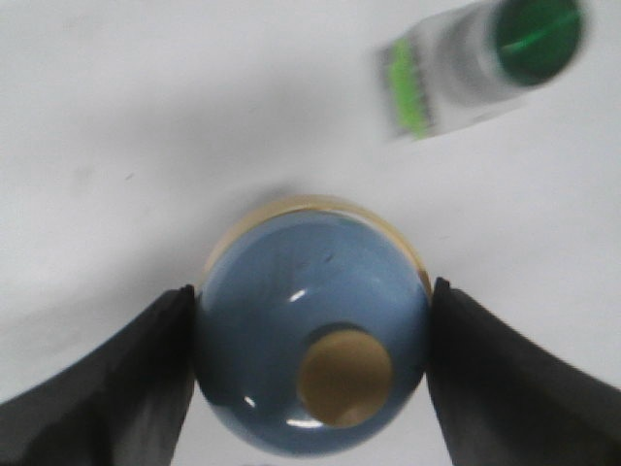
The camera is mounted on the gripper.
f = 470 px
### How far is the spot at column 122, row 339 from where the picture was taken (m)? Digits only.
0.089

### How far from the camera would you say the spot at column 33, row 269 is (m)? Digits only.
0.171

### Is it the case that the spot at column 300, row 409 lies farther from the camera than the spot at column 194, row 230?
no

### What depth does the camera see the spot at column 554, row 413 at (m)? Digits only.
0.070

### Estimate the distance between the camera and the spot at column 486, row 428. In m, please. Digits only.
0.089

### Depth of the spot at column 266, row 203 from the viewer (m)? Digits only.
0.188

